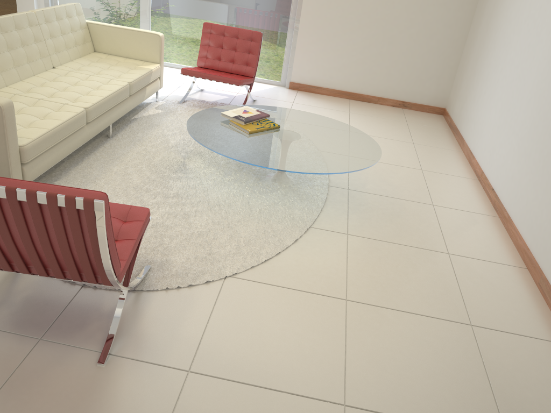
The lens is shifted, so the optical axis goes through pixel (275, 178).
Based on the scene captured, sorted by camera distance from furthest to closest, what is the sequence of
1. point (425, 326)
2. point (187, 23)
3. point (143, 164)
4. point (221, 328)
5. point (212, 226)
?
point (187, 23) > point (143, 164) > point (212, 226) > point (425, 326) > point (221, 328)

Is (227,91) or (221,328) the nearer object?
(221,328)

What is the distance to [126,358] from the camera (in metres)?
2.14

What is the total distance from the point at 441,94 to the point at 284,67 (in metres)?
2.07

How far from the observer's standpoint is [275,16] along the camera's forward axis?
6089mm

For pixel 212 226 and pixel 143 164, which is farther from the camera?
pixel 143 164

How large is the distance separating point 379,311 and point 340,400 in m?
0.67

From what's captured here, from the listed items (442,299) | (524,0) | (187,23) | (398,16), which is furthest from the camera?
(187,23)

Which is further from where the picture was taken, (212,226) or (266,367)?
(212,226)

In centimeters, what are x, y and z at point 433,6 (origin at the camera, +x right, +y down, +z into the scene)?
(190, -206, 571)

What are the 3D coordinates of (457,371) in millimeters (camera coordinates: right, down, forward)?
(887, 943, 2326)

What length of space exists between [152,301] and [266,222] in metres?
1.05

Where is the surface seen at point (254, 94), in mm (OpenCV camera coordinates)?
(-259, -1053, 5964)

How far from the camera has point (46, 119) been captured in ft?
10.9

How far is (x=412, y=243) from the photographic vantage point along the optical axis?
3.32 meters

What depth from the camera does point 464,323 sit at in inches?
104

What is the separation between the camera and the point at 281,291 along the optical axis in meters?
2.68

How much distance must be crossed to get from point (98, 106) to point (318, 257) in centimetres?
211

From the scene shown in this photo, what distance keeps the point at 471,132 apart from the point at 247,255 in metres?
3.17

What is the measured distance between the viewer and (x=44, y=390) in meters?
1.94

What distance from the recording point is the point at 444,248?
10.9 ft

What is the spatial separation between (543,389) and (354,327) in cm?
93

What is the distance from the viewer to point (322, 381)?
7.11ft
